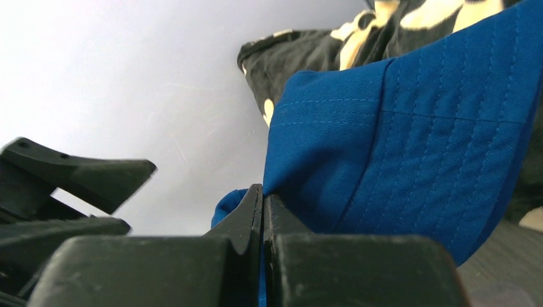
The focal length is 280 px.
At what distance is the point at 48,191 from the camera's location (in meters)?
0.233

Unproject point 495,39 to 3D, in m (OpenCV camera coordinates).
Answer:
(0.075, -0.038, 0.090)

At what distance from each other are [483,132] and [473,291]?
14.72 inches

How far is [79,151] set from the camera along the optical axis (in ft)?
2.065

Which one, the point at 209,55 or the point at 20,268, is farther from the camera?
the point at 209,55

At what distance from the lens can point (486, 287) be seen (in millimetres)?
350

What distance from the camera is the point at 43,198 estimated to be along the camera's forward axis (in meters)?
0.226

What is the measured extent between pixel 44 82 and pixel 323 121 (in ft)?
2.162

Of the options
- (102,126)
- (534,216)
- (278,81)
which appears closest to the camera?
(534,216)

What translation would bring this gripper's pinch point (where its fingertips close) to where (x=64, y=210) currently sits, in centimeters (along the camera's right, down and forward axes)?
(-17.7, 2.9, 9.3)

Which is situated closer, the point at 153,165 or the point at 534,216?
the point at 153,165

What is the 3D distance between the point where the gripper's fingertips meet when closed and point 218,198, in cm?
66.0

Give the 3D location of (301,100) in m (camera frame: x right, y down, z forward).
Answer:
(0.015, -0.025, 0.122)

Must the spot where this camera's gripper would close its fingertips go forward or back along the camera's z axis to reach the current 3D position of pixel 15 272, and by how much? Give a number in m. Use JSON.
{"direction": "forward", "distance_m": 0.029}

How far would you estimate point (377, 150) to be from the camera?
10.9 centimetres

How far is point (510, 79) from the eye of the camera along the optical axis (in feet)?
0.294

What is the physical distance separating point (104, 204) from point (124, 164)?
0.050 meters

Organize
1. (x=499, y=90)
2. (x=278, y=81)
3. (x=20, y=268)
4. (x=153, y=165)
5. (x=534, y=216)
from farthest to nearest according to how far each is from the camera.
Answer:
1. (x=278, y=81)
2. (x=534, y=216)
3. (x=153, y=165)
4. (x=20, y=268)
5. (x=499, y=90)

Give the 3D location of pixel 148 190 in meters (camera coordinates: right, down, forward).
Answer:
(-0.311, 0.089, 0.720)

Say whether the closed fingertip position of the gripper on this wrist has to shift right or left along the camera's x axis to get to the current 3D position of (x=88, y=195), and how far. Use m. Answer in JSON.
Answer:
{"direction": "left", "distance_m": 0.158}

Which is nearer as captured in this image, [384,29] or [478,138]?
[478,138]

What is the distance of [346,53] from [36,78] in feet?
1.948

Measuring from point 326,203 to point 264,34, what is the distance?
583 mm

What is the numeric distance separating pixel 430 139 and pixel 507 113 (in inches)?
0.93

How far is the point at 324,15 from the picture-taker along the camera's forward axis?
635 mm

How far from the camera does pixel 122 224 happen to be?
0.180m

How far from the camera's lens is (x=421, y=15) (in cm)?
28.3
